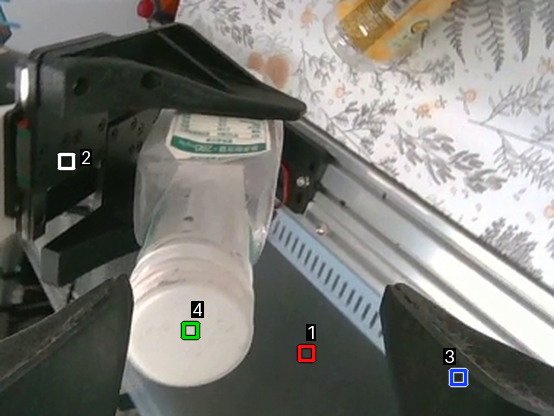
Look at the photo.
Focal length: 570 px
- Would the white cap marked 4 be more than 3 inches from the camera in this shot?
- yes
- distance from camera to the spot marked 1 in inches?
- It's about 22.5 inches away.
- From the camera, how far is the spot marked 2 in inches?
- I'd estimate 9.7 inches.
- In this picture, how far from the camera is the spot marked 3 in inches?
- It's 3.5 inches away.
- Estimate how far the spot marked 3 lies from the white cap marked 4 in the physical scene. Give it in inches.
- Roughly 3.7 inches.
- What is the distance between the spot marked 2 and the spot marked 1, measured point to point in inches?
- That's roughly 15.2 inches.
